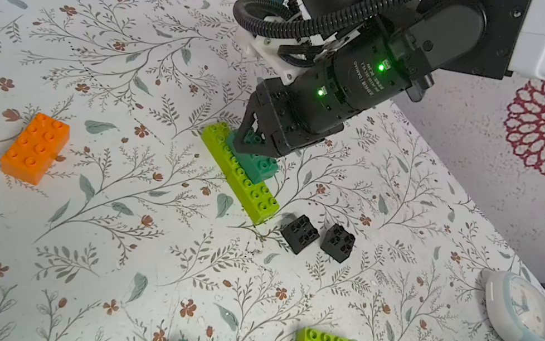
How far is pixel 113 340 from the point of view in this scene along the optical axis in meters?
0.31

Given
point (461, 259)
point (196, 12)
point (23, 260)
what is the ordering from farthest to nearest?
point (196, 12) > point (461, 259) > point (23, 260)

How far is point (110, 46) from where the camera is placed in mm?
495

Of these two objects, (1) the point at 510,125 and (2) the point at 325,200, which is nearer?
(2) the point at 325,200

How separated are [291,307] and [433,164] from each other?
409 millimetres

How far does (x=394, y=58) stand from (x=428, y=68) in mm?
27

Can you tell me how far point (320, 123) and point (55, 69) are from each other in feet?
1.03

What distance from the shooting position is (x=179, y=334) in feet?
1.10

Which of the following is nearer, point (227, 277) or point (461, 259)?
point (227, 277)

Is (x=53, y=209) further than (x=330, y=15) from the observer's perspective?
Yes

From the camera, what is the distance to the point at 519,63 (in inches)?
9.67

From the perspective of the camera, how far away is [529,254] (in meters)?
0.67

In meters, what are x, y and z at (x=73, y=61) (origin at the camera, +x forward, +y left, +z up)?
(0.457, 0.239, 0.122)

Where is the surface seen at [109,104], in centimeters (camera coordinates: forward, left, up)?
(44.2, 19.1, 7.1)

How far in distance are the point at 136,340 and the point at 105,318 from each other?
0.03 m

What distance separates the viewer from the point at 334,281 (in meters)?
0.44

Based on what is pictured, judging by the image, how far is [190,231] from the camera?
0.40 meters

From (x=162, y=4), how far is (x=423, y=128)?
0.53 metres

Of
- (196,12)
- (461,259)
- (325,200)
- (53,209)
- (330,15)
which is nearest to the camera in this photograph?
(330,15)

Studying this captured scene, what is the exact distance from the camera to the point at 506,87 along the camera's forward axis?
2.089 ft

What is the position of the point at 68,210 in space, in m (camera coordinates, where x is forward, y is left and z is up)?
(0.356, 0.195, -0.037)

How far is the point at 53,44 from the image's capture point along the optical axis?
457 mm

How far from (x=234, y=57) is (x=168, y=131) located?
7.63 inches
